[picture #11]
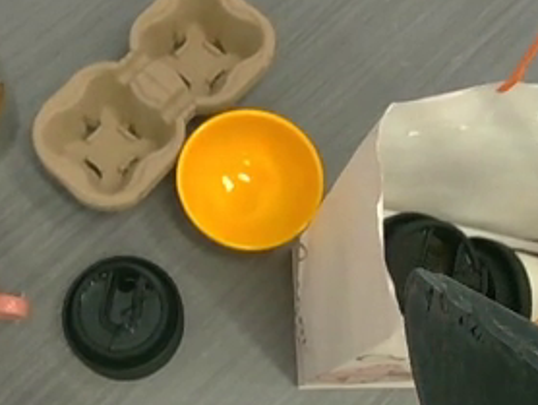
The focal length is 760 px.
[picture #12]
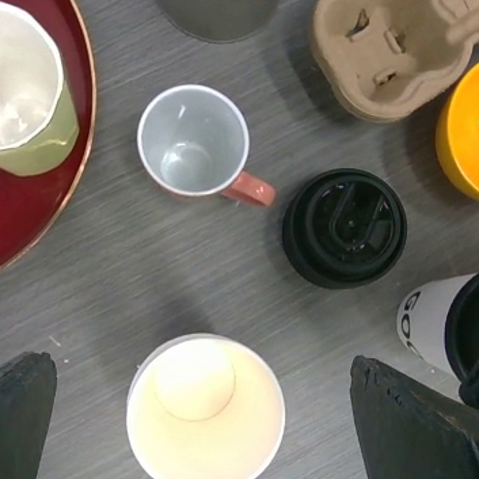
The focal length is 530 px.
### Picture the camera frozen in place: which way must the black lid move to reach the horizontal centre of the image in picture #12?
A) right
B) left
B

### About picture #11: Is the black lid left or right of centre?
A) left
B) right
A

